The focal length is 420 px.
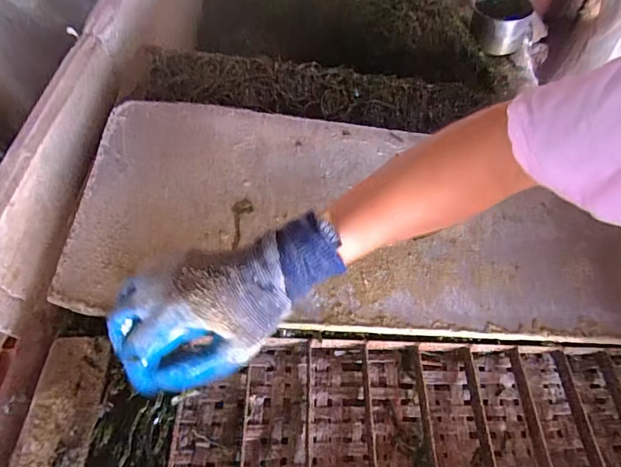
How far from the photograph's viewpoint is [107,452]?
1.154 feet

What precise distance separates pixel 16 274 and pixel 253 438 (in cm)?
29.4

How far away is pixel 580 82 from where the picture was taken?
0.288 meters

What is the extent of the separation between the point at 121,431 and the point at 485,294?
1.294 feet

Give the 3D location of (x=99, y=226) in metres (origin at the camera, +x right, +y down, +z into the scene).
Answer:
(-0.221, -0.006, 0.464)

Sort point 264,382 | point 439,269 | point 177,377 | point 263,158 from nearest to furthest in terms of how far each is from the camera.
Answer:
point 177,377 < point 264,382 < point 439,269 < point 263,158

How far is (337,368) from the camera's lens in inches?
17.42

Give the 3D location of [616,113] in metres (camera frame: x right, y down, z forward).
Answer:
(0.194, -0.076, 0.255)

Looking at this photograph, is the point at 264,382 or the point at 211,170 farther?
the point at 211,170

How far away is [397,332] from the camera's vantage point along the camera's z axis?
0.442m

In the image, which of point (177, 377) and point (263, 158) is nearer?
point (177, 377)

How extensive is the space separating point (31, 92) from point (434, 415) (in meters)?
1.432

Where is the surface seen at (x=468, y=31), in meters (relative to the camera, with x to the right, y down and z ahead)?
(0.347, -0.437, 0.915)

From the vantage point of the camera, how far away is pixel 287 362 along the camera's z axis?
0.441 metres

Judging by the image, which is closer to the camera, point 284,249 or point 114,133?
point 284,249

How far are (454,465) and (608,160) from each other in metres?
0.315

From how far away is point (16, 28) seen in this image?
45.22 inches

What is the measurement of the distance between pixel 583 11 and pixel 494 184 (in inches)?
40.16

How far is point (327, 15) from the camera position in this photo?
823mm

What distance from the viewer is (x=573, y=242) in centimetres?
53.1

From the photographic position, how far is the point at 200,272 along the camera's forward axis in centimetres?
30.5

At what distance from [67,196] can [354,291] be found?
36.5 centimetres

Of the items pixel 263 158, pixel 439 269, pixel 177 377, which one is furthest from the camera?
pixel 263 158
